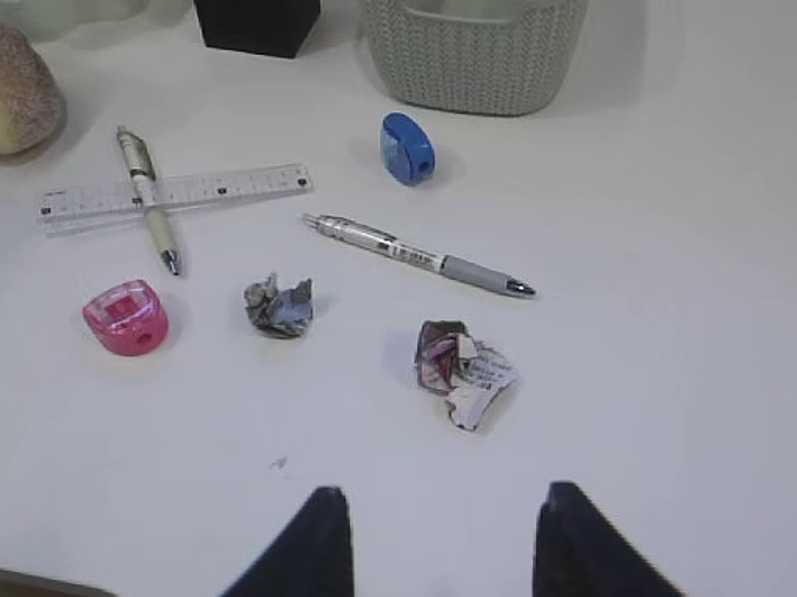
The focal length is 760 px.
Looking at a transparency of this image from the side where it reads correctly, is the translucent pink plastic sharpener to the left or right?
a: left
b: right
a: left
Turning the camera which way, left or right, would succeed in moving the translucent pink plastic sharpener toward the centre of the frame?
a: left
b: right
a: left
